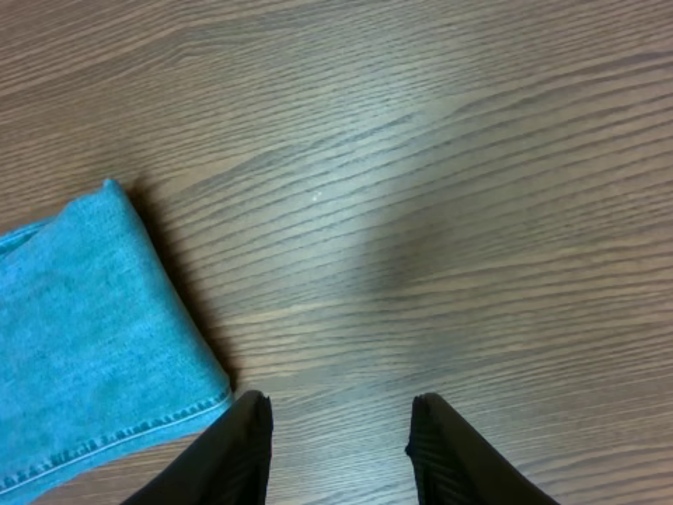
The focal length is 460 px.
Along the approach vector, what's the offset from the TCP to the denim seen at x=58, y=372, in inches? 8.1 inches
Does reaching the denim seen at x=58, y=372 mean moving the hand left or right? left
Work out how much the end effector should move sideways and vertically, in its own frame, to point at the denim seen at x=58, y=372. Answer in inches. left 8.6 inches / down 6.3 inches
